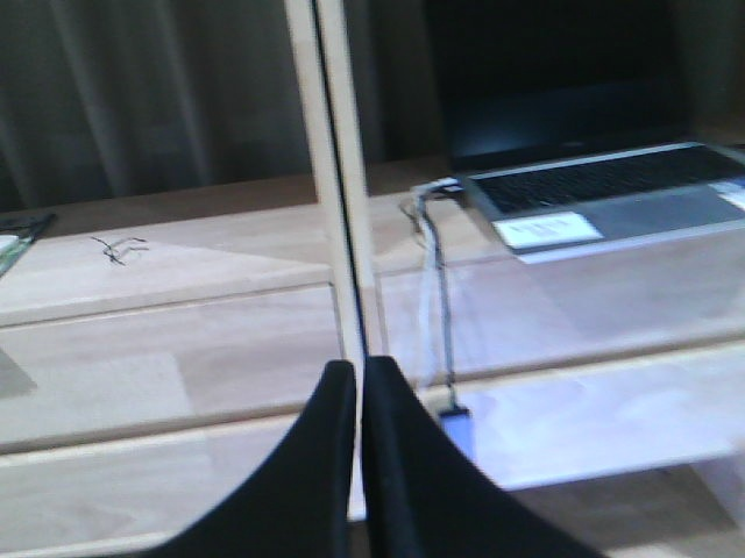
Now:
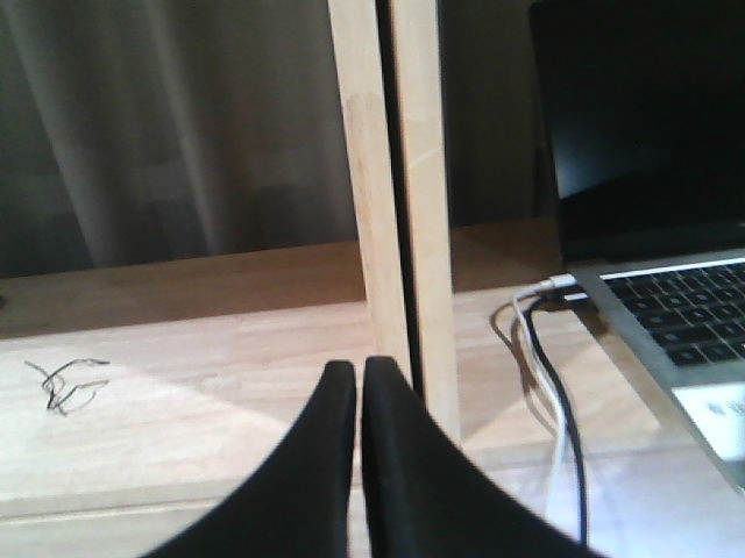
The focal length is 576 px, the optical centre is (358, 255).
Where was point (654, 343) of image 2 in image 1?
[494, 205]
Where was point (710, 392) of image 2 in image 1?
[514, 221]
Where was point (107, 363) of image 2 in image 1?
[145, 240]
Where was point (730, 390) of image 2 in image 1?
[526, 220]
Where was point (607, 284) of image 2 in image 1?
[473, 180]
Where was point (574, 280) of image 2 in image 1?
[455, 181]
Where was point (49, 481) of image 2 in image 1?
[123, 291]
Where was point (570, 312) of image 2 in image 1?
[451, 199]
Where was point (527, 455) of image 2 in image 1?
[412, 263]
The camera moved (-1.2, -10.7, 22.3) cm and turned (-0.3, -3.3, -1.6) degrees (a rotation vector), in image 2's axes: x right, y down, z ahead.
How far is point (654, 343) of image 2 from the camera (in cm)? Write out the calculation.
In image 1: (494, 205)
Lens distortion: small
Without the rotation = (494, 205) rotated by (0.3, 3.3, 1.6) degrees = (531, 206)
Disparity in y = 206 − 343 = -137 px
Pixels from centre = 206 − 255 = -49 px
Depth = (focal length × move down − pixels from centre × move ahead) / disparity = (576 × (-10.7) − (-49) × 22.3) / (-137) = (-6163.2 − (-1092.7)) / (-137) = -5070.5 / (-137) = 37.0 cm
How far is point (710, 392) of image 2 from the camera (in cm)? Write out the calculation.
In image 1: (514, 221)
Lens distortion: small
Without the rotation = (514, 221) rotated by (0.3, 3.3, 1.6) degrees = (551, 222)
Disparity in y = 222 − 392 = -170 px
Pixels from centre = 222 − 255 = -33 px
Depth = (focal length × move down − pixels from centre × move ahead) / disparity = (576 × (-10.7) − (-33) × 22.3) / (-170) = (-6163.2 − (-735.9)) / (-170) = -5427.3 / (-170) = 31.9 cm
